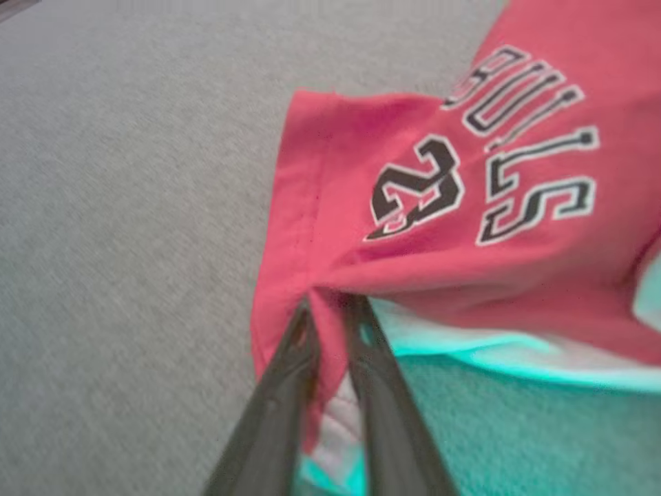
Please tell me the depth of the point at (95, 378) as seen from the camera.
4.6in
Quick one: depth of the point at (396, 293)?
3.7in
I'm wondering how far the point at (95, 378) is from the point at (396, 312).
4.3in
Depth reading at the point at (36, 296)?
5.5in
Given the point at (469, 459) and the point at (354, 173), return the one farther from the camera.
the point at (354, 173)
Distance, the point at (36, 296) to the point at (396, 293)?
5.9in
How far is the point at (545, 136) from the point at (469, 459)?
3.3in
